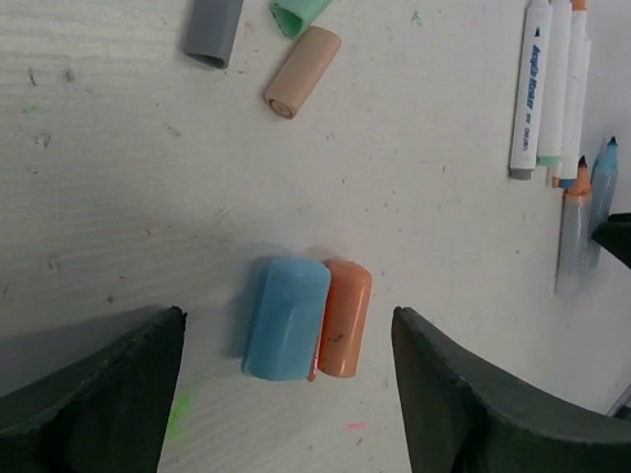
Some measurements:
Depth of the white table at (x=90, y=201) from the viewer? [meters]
0.129 m.
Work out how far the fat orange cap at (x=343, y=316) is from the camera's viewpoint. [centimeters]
Looks like 17.8 cm.
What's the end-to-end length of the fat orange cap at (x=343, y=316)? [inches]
Probably 1.7 in.
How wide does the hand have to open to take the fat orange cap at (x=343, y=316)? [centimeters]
About 1.5 cm across.
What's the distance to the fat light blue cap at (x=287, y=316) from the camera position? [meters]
Maybe 0.162 m.
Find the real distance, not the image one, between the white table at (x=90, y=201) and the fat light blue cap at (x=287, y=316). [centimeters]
approx 6.9 cm
